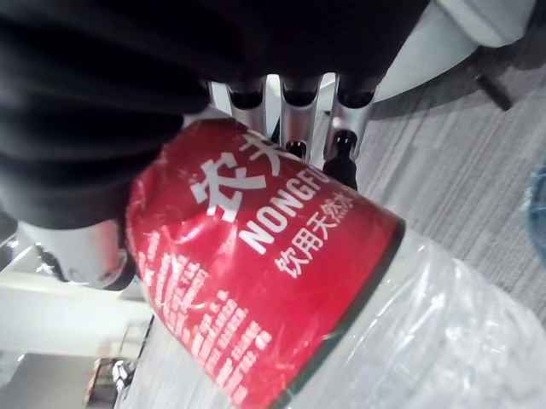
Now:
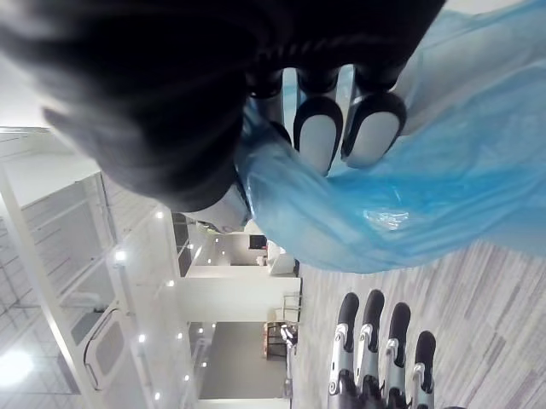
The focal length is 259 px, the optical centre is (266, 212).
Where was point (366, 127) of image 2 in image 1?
out of view
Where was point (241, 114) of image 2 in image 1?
on the gripper
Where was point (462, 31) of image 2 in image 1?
out of view
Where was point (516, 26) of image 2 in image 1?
out of view
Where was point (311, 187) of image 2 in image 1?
out of view
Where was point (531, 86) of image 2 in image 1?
out of view
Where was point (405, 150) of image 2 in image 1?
out of view
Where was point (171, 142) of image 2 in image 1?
on the gripper
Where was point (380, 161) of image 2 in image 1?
out of view
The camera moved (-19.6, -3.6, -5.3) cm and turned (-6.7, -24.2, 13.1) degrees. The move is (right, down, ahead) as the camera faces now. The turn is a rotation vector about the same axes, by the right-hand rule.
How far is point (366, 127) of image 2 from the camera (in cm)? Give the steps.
In image 1: out of view, so can't triangulate
Depth by eye ~ 10.3 cm
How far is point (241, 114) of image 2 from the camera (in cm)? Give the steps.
In image 1: it moves with the camera, so can't triangulate
Depth by eye ~ 7.1 cm
